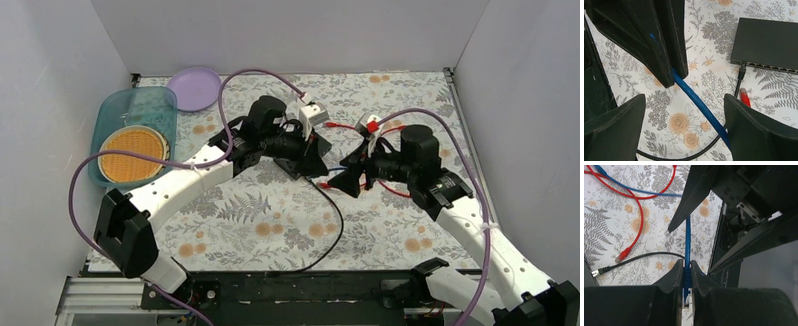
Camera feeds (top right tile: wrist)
Where does the switch at (778, 46) sit laterally compared with the fingertips, in cm?
right by 18.0 centimeters
tcp to the switch at (778, 46) along the approach axis, how far
(Unit: cm)
roughly 18.2 centimeters
How far is the loose red plug at (745, 96) in front of your fingers, counting only the direction they point, in cm?
roughly 10.3 centimeters
How far does the loose red plug at (745, 96) sit to either side of the jaws, in cm?
right by 11.4 centimeters
